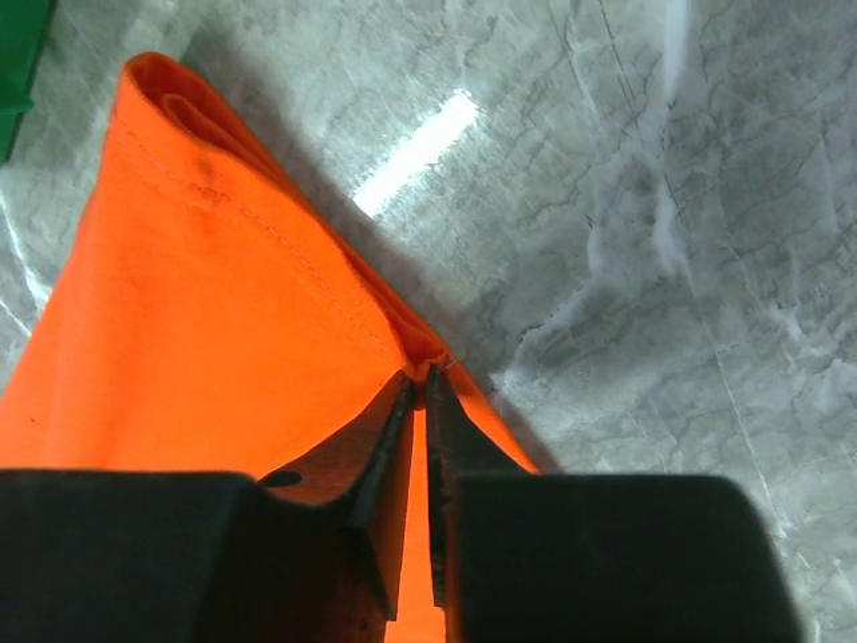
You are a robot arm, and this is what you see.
* **the orange t-shirt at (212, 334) horizontal offset from tool tip (inches; count left as positive):** 3
